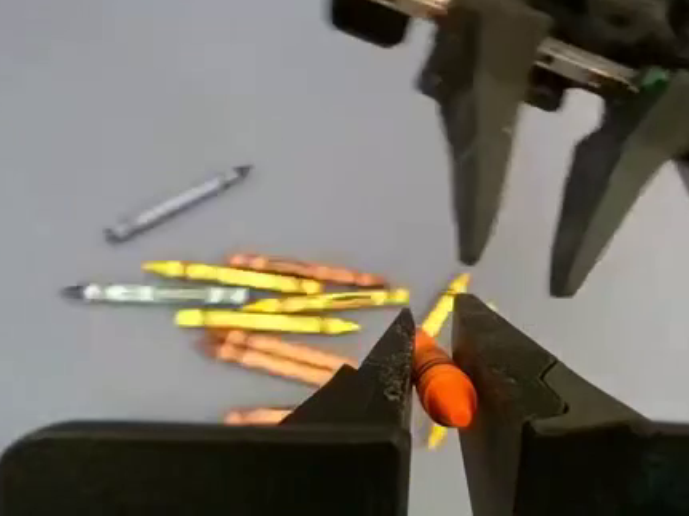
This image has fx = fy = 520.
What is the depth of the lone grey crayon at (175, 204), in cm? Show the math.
Actual span ~ 9.1 cm
Edge pixels: (105, 239), (249, 169)
Span in the image = sqrt((249 - 105)**2 + (239 - 169)**2) = 160 px
Depth = focal length * actual span / span in the image = 520 * 9.1 / 160 = 29.6 cm
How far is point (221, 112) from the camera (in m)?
0.34
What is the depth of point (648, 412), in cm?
29.9
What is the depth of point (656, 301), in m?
0.35
